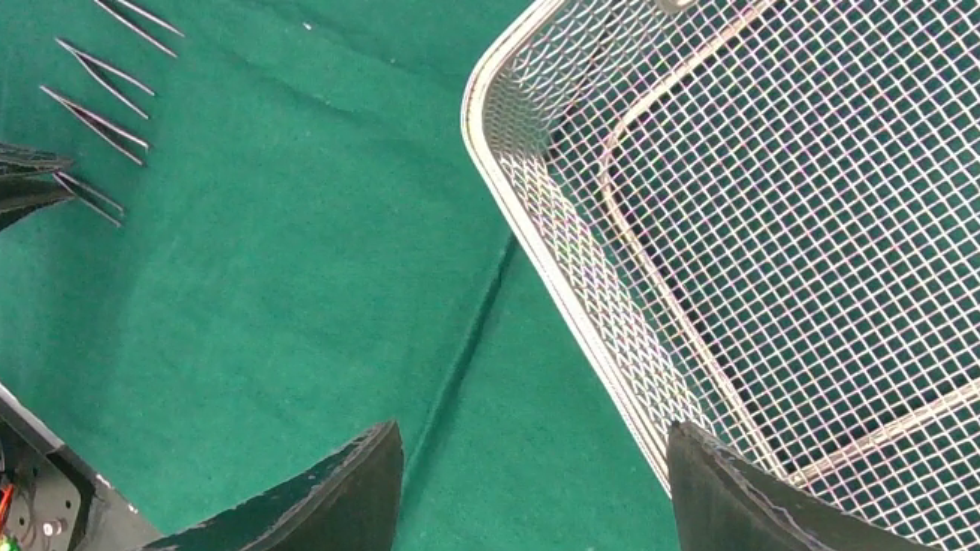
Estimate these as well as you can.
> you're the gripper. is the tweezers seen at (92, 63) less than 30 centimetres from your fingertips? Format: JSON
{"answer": false}
